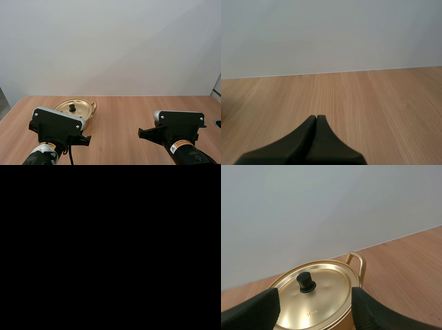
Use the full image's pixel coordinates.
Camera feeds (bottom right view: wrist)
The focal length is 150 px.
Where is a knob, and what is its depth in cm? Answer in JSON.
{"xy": [306, 282], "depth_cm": 22.8}
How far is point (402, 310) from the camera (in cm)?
24.6
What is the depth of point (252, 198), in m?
0.343
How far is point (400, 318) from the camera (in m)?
0.067
